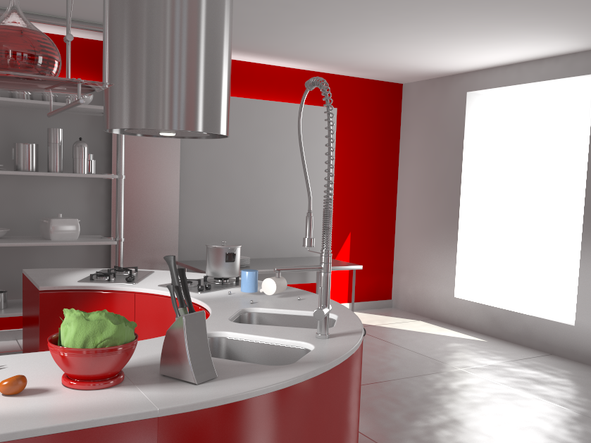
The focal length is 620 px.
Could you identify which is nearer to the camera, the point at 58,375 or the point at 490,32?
the point at 58,375

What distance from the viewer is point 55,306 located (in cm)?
302

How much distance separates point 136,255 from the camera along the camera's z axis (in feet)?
17.7

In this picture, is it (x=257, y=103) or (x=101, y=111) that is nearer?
(x=101, y=111)

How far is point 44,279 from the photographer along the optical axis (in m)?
3.17

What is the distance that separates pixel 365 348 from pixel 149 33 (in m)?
3.45

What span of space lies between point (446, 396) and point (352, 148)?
337 cm

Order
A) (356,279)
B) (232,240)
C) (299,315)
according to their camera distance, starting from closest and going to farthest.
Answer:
(299,315)
(232,240)
(356,279)

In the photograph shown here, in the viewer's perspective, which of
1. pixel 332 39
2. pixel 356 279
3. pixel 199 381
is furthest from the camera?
pixel 356 279

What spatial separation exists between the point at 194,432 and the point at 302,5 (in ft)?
11.0

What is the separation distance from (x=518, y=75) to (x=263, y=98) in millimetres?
2435

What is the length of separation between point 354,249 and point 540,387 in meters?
2.88

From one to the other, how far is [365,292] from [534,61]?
302 cm

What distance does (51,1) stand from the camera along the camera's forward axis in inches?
170

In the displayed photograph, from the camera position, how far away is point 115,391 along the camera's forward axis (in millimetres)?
1556

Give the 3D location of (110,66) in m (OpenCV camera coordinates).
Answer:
(-0.90, -0.75, 3.04)

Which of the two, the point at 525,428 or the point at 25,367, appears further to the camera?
the point at 525,428

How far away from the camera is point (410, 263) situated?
280 inches

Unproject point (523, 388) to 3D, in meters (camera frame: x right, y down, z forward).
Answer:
(1.65, 1.21, 4.51)

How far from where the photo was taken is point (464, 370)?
4.90 meters

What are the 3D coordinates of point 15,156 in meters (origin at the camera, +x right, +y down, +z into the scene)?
(-2.05, -0.48, 4.56)

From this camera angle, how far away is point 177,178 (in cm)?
554

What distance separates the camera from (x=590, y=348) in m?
5.18
